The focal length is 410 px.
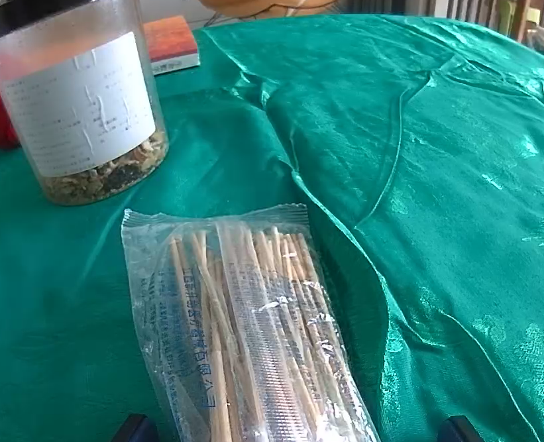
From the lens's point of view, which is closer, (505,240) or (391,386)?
(391,386)

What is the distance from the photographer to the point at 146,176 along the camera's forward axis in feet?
0.710

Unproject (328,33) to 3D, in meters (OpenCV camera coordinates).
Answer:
(0.061, -0.219, 0.434)

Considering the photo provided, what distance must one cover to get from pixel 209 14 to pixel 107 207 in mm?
2648

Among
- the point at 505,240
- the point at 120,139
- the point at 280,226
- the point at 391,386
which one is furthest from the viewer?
the point at 120,139

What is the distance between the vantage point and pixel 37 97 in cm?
16.2

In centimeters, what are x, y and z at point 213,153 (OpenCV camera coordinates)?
(-3.3, -3.9, 22.9)

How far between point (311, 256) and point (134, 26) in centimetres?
14.2

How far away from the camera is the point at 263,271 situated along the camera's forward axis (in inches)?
4.87

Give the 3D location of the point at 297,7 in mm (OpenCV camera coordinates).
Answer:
(97, -958, 1643)

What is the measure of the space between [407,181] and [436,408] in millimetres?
122

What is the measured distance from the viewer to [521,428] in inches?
3.86

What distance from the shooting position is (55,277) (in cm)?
16.4

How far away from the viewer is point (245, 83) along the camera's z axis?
30.7cm

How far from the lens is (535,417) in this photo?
0.100m

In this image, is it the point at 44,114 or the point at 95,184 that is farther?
the point at 95,184

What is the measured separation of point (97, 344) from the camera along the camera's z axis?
13.5cm

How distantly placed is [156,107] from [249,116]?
0.063 metres

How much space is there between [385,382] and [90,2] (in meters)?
0.190

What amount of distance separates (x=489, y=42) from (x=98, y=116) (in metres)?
0.499

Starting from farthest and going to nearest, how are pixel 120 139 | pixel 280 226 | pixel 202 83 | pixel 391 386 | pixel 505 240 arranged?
pixel 202 83, pixel 120 139, pixel 505 240, pixel 280 226, pixel 391 386

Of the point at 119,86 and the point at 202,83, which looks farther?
the point at 202,83

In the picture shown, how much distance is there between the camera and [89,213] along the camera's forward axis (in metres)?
0.198
